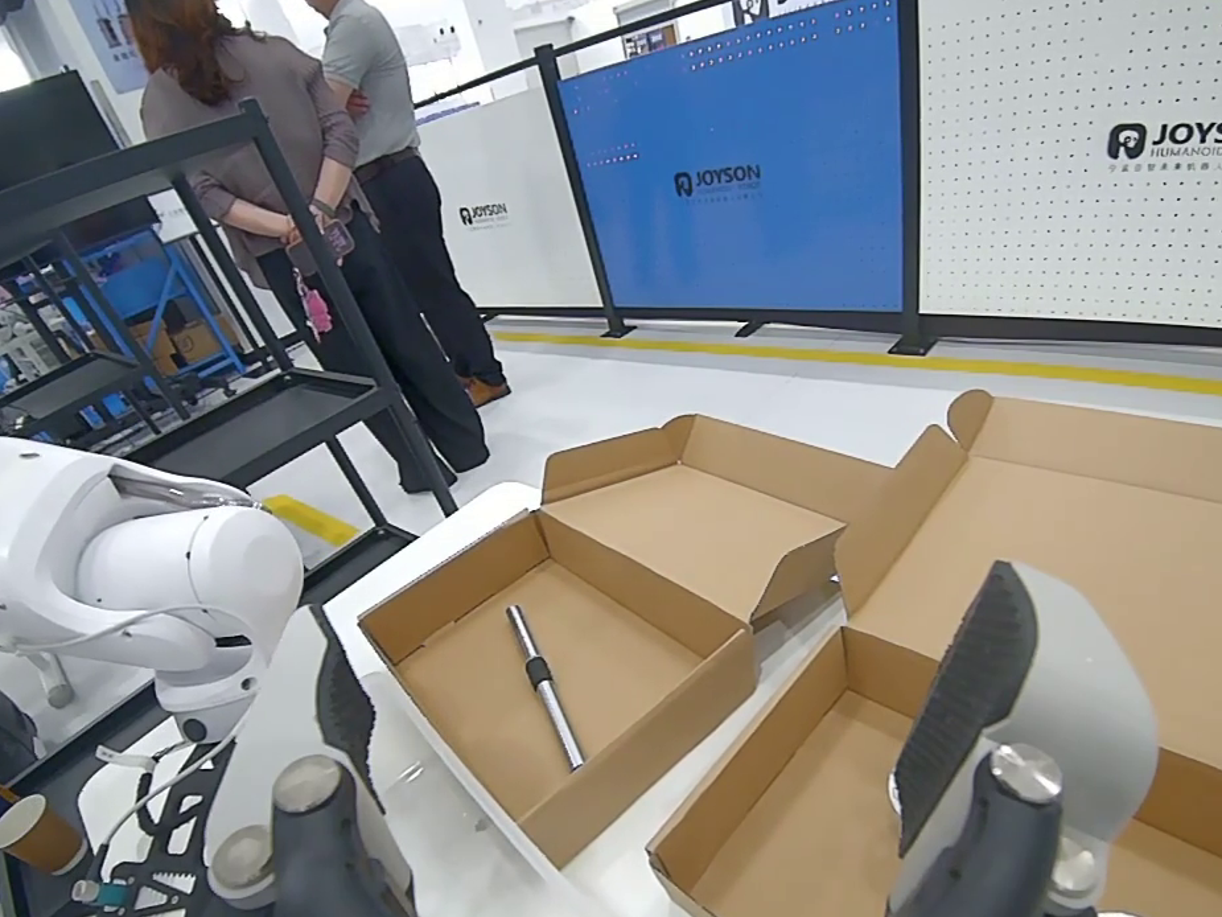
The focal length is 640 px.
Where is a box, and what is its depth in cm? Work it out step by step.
Position in the image: (650, 665)
Opposite edges: (452, 750), (650, 569)
Apparent size = √((650 − 452)² + (750 − 569)²) = 268 px
True size ≈ 21.7 cm
Depth = focal length × true size ÷ apparent size = 640 × 21.7 ÷ 268 = 51.8 cm
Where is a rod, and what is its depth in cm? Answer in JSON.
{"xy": [539, 674], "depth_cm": 54.3}
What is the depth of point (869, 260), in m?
2.05
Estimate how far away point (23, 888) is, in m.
0.67
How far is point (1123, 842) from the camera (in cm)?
35.2
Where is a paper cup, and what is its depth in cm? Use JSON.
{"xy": [35, 834], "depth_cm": 66.1}
